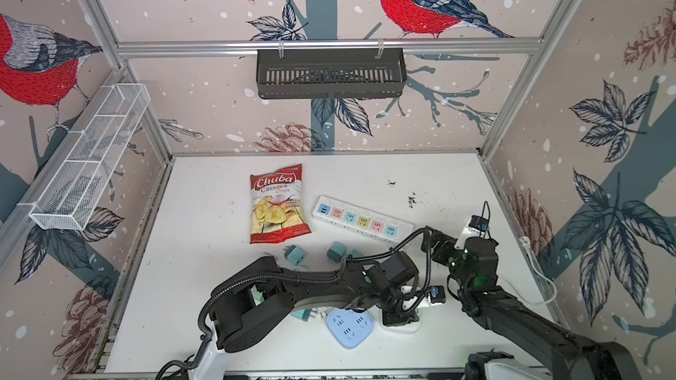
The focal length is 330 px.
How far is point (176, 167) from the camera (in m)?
1.213
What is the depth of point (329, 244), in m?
0.989
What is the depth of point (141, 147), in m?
1.108
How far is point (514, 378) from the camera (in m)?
0.569
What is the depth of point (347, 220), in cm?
101.0
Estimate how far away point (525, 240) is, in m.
1.024
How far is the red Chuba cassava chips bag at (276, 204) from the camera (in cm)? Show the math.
Opposite edges: (250, 208), (303, 200)
True size ≈ 16.6 cm
Size in the image = √((303 − 250)² + (208 − 200)²) = 54 px
Distance = focal length × true size / size in the image = 330 × 16.6 / 54 = 101.4 cm
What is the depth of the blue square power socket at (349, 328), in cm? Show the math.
Opposite edges: (326, 325), (372, 331)
True size ≈ 11.2 cm
Size in the image = √((372 − 326)² + (331 − 325)²) = 46 px
Distance = focal length × true size / size in the image = 330 × 11.2 / 46 = 80.3 cm
